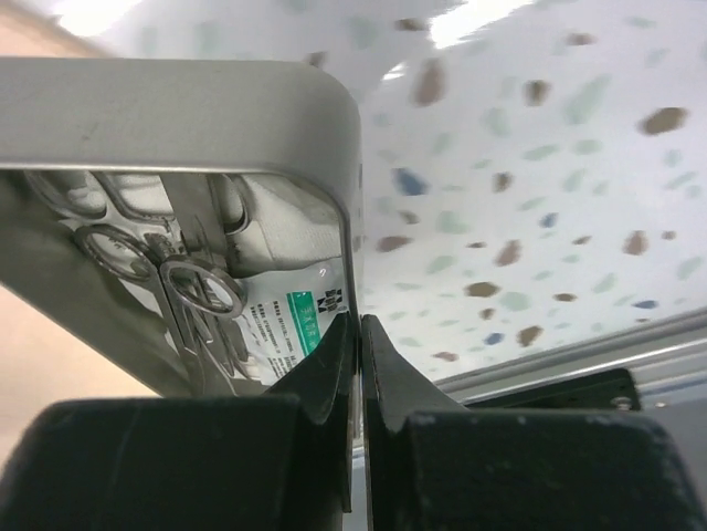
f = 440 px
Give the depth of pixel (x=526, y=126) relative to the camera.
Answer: Its depth is about 20.8 cm.
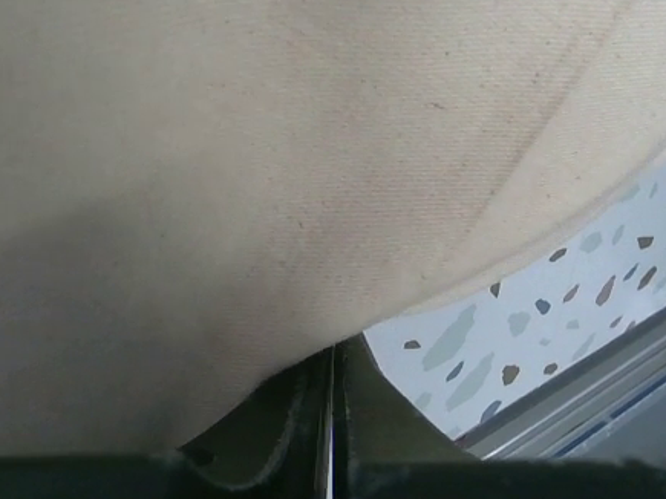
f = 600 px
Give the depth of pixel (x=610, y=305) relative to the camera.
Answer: Its depth is about 31.6 cm.
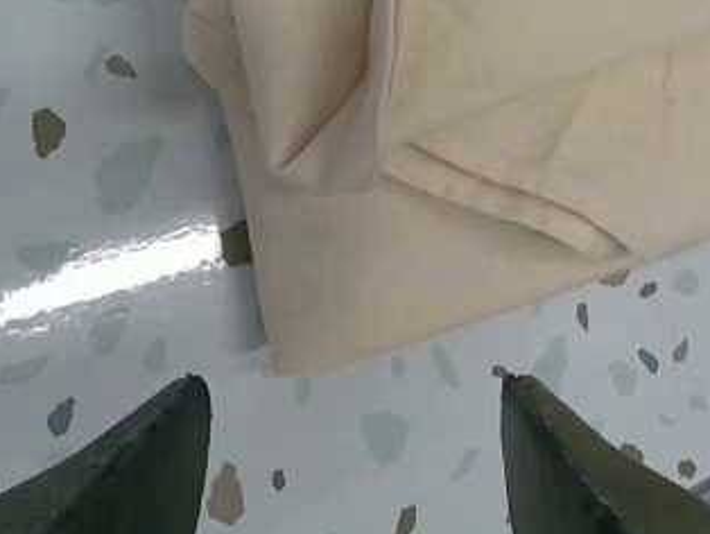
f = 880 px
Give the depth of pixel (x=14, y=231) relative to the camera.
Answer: Its depth is about 23.3 cm.
